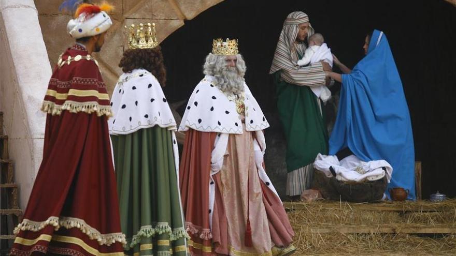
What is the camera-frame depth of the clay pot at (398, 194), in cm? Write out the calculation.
Edges: (390, 193), (408, 193)
True span parallel to the image plane ≈ 17.6 cm
Span in the image = 408 - 390 = 18 px
Focal length ≈ 1810 px
Distance from the camera = focal length · true span / span in the image = 1810 · 17.6 / 18 = 1769.8 cm
